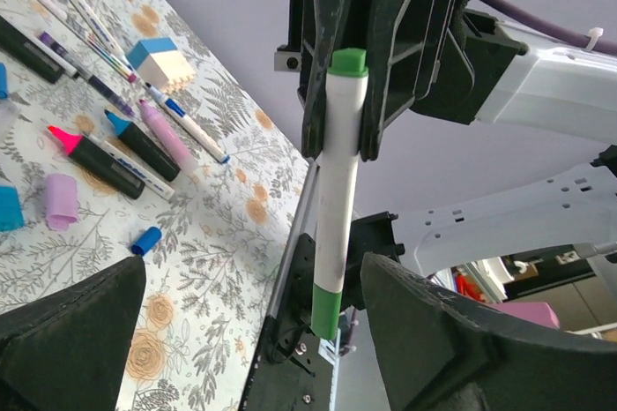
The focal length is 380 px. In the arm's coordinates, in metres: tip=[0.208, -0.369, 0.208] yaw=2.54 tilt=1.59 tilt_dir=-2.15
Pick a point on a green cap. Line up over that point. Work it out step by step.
Green cap: pixel (348, 66)
Spot straight below the gripper: (52, 380)
Error right in the image: about -0.024 m, after correcting for the viewing angle (in raw pixels, the point is right of the landing spot)
Error up in the image: about 0.030 m
Image right, in the arm's axes = (cos(yaw), sin(yaw)) = (cos(2.54), sin(2.54)) = (-0.824, 0.566)
Image up, in the arm's axes = (-sin(yaw), cos(yaw)) = (-0.566, -0.824)
Move = error right * image right + error up * image up = -0.024 * (-0.824, 0.566) + 0.030 * (-0.566, -0.824) = (0.003, -0.038) m
Target = tip + move = (0.208, -0.369) + (0.003, -0.038) = (0.211, -0.407) m
Distance to move = sqrt(0.003^2 + (-0.038)^2) = 0.038 m
Lined up before the move (within 0.02 m)? 0.038 >= 0.02, so no
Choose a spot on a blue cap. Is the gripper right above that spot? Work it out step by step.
Blue cap: pixel (0, 213)
Spot straight below the gripper: (52, 380)
Error right in the image: about -0.077 m
Error up in the image: about 0.093 m
Image right, in the arm's axes = (cos(yaw), sin(yaw)) = (cos(2.54), sin(2.54)) = (-0.824, 0.566)
Image up, in the arm's axes = (-sin(yaw), cos(yaw)) = (-0.566, -0.824)
Move = error right * image right + error up * image up = -0.077 * (-0.824, 0.566) + 0.093 * (-0.566, -0.824) = (0.011, -0.120) m
Target = tip + move = (0.208, -0.369) + (0.011, -0.120) = (0.219, -0.489) m
Distance to move = sqrt(0.011^2 + (-0.120)^2) = 0.121 m
Lined up (within 0.02 m)? 0.121 >= 0.02, so no
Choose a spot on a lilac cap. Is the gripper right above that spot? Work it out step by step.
Lilac cap: pixel (60, 183)
Spot straight below the gripper: (52, 380)
Error right in the image: about -0.052 m, after correcting for the viewing angle (in raw pixels, the point is right of the landing spot)
Error up in the image: about 0.138 m
Image right, in the arm's axes = (cos(yaw), sin(yaw)) = (cos(2.54), sin(2.54)) = (-0.824, 0.566)
Image up, in the arm's axes = (-sin(yaw), cos(yaw)) = (-0.566, -0.824)
Move = error right * image right + error up * image up = -0.052 * (-0.824, 0.566) + 0.138 * (-0.566, -0.824) = (-0.035, -0.143) m
Target = tip + move = (0.208, -0.369) + (-0.035, -0.143) = (0.173, -0.512) m
Distance to move = sqrt((-0.035)^2 + (-0.143)^2) = 0.147 m
Lined up (within 0.02 m)? 0.147 >= 0.02, so no
